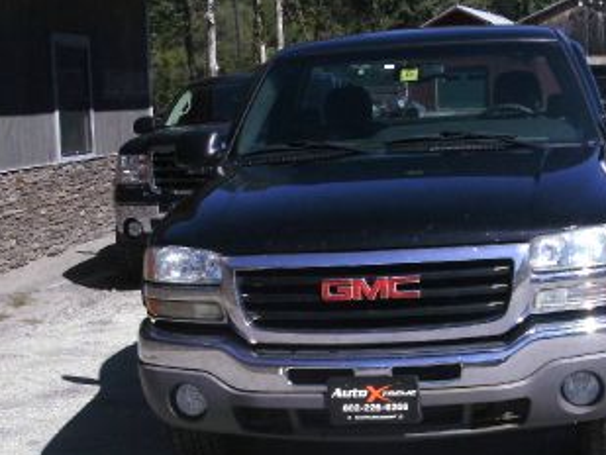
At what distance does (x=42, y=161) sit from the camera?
544 inches

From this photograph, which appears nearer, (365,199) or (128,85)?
(365,199)

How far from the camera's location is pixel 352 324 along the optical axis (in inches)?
182

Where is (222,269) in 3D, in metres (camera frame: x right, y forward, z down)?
(-0.31, 4.78, 0.16)

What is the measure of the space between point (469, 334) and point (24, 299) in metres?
7.06

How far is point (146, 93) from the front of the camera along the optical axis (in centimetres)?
1769

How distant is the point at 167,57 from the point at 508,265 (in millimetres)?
45550

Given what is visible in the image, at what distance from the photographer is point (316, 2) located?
64675mm

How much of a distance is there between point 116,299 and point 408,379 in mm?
6618

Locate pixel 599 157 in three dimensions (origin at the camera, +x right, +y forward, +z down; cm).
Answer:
(130, 539, -31)

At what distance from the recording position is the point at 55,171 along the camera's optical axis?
1404 cm

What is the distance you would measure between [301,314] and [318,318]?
0.07 m

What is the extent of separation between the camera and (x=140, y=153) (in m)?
11.2

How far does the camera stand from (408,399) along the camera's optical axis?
4479 mm

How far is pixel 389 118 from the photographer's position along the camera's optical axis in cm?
603

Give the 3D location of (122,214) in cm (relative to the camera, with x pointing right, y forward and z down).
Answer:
(-161, 1111, -11)

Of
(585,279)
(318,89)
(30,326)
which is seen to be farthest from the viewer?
(30,326)

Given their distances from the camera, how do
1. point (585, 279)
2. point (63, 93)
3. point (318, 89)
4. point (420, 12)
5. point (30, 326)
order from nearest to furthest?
1. point (585, 279)
2. point (318, 89)
3. point (30, 326)
4. point (63, 93)
5. point (420, 12)

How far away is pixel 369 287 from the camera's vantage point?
4566mm

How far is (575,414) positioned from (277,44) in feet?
151

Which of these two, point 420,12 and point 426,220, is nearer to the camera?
point 426,220

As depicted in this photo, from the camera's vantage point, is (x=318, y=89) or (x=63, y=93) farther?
(x=63, y=93)

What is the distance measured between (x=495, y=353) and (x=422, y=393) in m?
0.30
